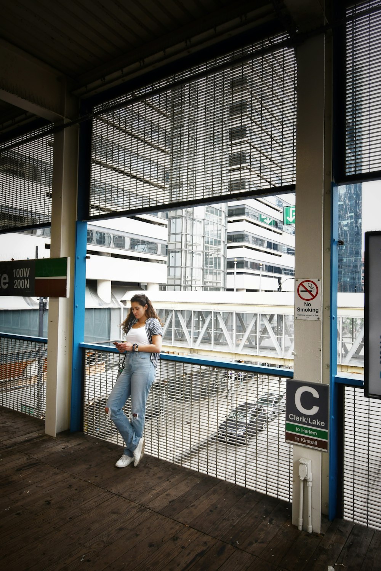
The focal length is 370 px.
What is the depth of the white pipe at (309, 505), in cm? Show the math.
Endpoints: (309, 478), (309, 533)
Real span: about 35.9 cm
Span in the image = 533 - 478 = 55 px
Distance = focal length * real span / span in the image = 370 * 35.9 / 55 = 241.5 cm
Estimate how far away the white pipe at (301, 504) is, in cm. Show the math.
Endpoints: (302, 479), (299, 530)
Real span: about 34.2 cm
Span in the image = sqrt((302 - 299)^2 + (530 - 479)^2) = 51 px
Distance = focal length * real span / span in the image = 370 * 34.2 / 51 = 248.1 cm
